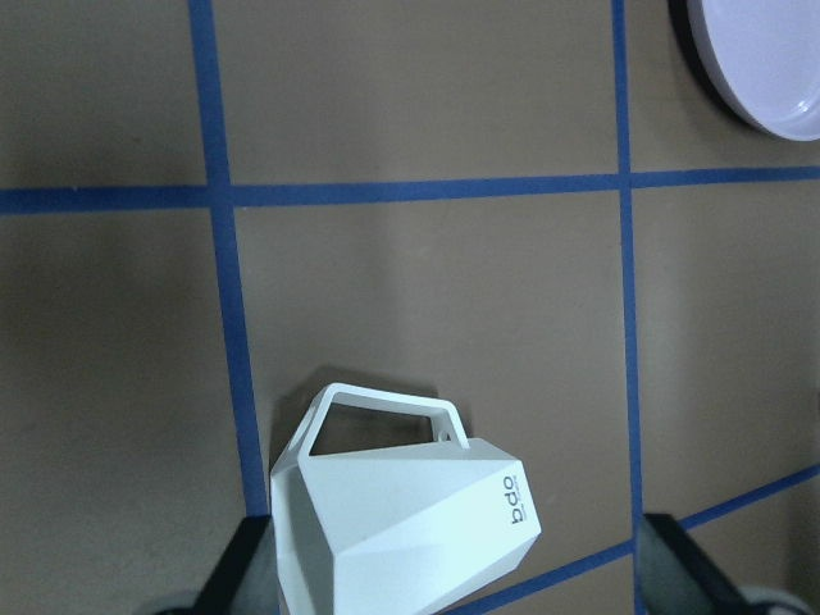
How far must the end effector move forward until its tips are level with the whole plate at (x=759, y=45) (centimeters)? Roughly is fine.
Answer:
~26 cm.
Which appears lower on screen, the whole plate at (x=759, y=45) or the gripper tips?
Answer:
The gripper tips.
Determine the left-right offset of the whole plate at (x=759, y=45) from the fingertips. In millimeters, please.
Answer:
223 mm right.
